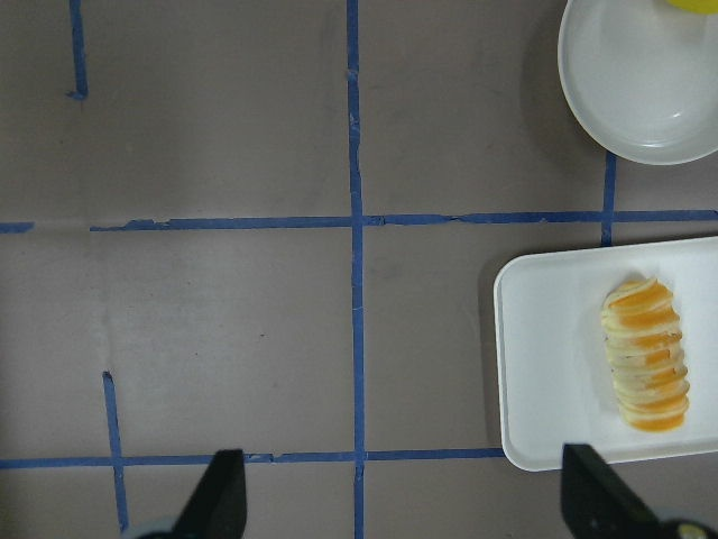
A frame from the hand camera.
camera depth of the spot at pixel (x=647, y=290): 47.3 centimeters.
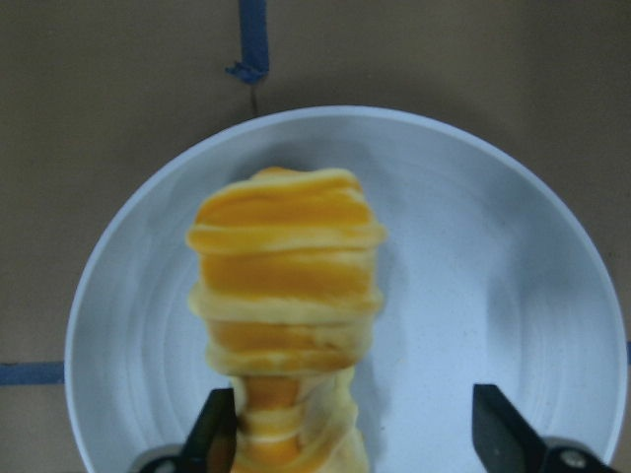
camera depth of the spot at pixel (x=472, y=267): 17.9 centimeters.
